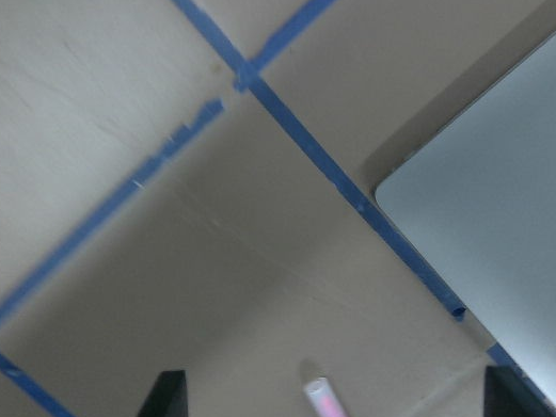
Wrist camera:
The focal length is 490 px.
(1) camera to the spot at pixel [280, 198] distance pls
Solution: Roughly 30.3 cm from the viewpoint.
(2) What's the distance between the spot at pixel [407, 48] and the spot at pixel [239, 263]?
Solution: approx 16.4 cm
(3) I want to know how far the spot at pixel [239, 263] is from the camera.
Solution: Approximately 31.2 cm.
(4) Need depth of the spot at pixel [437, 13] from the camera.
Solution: Its depth is about 28.0 cm.
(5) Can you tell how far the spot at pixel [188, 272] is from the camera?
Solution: 31.3 cm from the camera.
